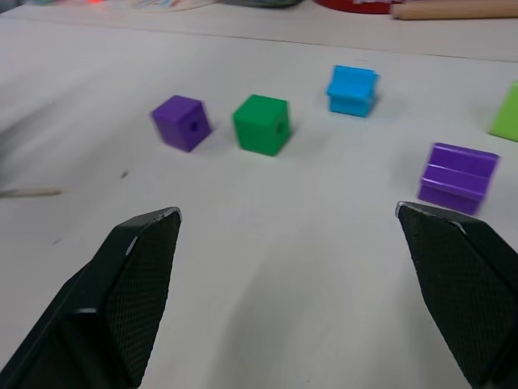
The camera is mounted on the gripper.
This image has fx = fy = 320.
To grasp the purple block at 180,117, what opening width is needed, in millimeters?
It's about 34 millimeters across.

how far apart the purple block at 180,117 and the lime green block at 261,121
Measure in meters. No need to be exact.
I get 0.06 meters.

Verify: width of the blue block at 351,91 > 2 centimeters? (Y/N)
Y

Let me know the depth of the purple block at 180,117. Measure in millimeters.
Close to 210 millimeters.

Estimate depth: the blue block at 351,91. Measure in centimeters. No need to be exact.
21 centimeters.

